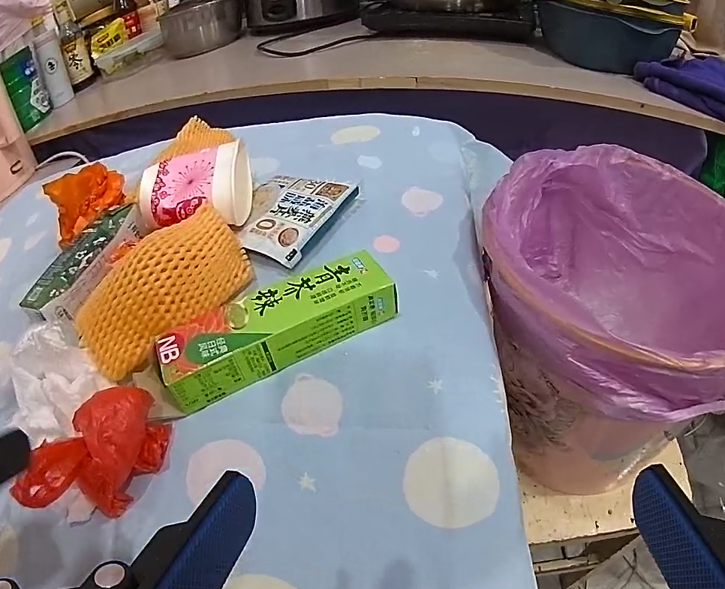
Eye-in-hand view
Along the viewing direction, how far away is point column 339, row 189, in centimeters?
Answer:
36.7
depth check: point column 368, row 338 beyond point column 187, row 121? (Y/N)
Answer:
N
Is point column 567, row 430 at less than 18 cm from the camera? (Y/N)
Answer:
N
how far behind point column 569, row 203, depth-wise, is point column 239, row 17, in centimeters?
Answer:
45.5
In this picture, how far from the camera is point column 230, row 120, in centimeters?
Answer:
63.3
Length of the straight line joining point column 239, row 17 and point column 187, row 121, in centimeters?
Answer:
37.2
